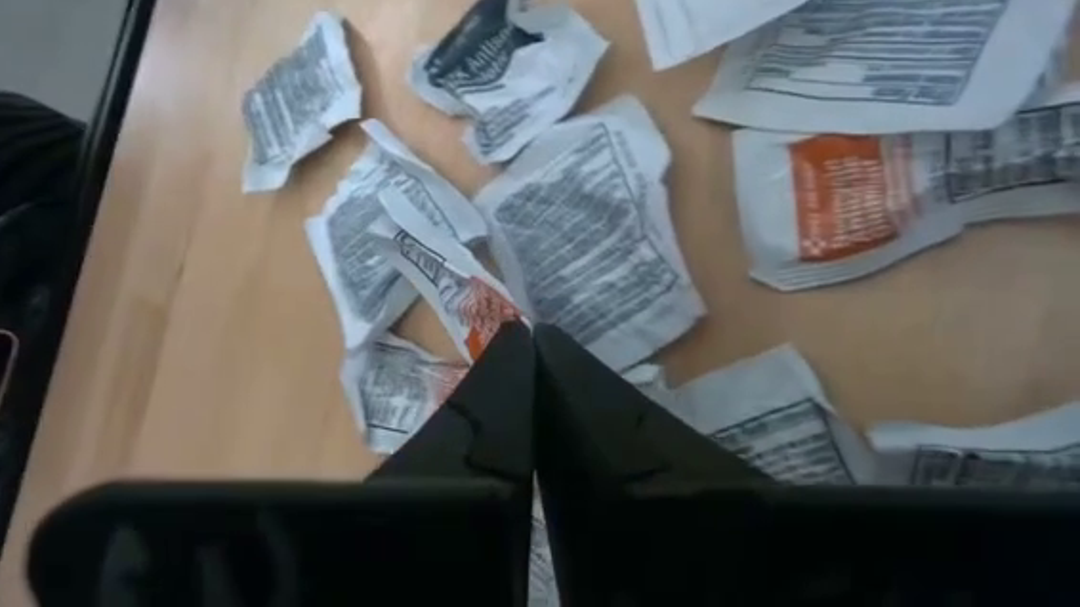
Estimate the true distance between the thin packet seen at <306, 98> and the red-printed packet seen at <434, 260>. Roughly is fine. 8cm
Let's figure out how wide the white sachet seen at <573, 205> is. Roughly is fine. 4cm
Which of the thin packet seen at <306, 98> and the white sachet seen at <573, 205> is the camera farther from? The thin packet
